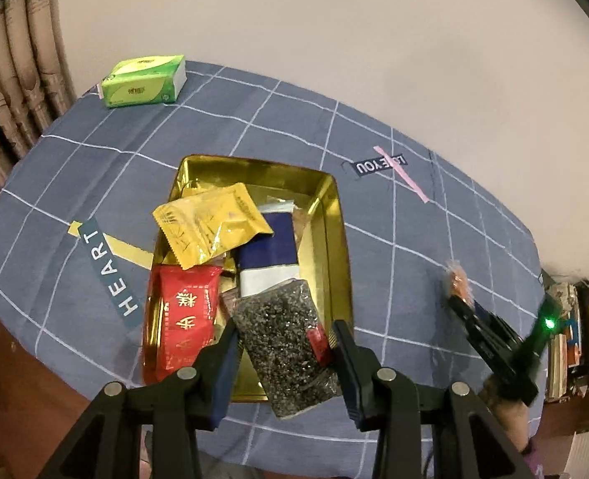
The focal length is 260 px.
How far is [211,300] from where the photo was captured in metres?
0.204

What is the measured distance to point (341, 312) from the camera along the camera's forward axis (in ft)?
0.773

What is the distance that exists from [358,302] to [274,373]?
7.94 inches

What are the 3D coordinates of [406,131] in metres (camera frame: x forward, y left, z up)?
(0.480, -0.242, 0.235)

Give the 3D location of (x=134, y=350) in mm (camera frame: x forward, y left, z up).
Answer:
(190, 151, -102)

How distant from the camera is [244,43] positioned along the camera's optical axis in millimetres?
395

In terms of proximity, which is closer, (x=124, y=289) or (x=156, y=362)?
(x=156, y=362)

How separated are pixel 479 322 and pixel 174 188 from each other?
367mm

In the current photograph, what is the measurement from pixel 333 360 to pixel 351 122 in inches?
17.56

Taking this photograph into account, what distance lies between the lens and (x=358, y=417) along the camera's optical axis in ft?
0.199

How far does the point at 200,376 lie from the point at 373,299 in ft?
0.823

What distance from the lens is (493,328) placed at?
0.256m

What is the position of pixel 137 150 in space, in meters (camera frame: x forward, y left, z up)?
(0.290, 0.214, 0.128)

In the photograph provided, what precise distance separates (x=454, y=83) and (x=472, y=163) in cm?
20.5

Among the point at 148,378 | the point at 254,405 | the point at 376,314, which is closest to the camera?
the point at 148,378

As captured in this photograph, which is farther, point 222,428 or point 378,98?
point 378,98

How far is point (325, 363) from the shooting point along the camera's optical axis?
3.87 inches

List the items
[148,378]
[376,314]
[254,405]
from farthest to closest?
1. [376,314]
2. [254,405]
3. [148,378]

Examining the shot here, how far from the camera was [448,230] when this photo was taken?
385mm

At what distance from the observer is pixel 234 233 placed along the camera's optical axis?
21.3cm

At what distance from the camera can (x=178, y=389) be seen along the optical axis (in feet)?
0.199

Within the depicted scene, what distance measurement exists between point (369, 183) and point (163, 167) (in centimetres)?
29.3

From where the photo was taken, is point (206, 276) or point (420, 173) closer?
point (206, 276)
